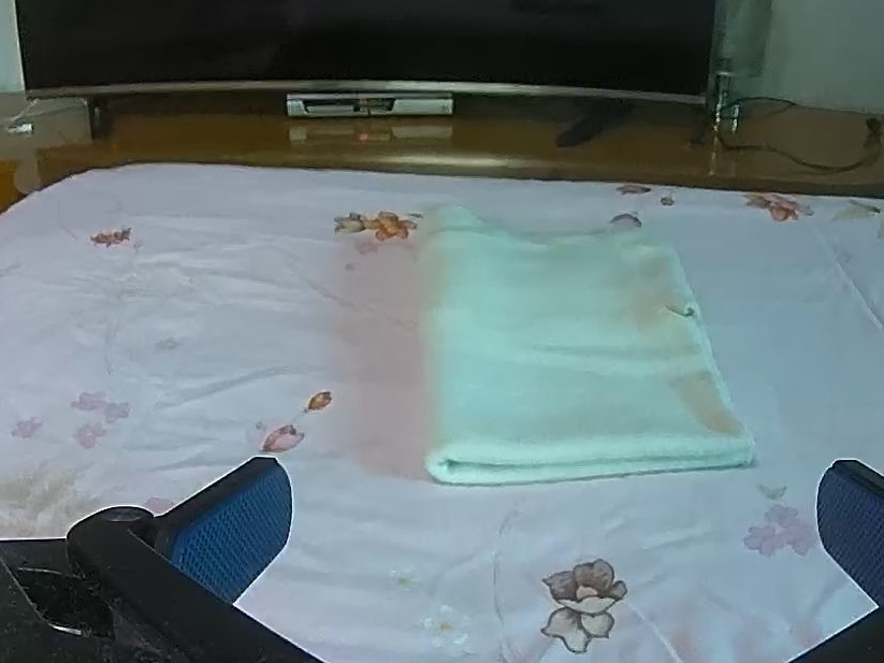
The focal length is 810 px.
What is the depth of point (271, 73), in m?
1.210
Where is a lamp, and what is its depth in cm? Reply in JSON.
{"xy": [745, 20], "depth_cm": 132.3}
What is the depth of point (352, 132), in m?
1.216
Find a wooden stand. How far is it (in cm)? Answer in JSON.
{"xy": [859, 160], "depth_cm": 122.9}
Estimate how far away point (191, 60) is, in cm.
119.4
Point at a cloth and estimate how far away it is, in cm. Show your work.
Position in the image: (568, 346)
Endpoints: (426, 348), (708, 338)
Size in the image = sqrt((708 - 426)**2 + (348 - 338)**2) = 282 px
Physical size ~ 17.6 cm
Distance from the camera = focal length * physical size / size in the image = 810 * 17.6 / 282 = 50.6 cm
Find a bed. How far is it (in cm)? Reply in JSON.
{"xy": [19, 337], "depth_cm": 48.1}
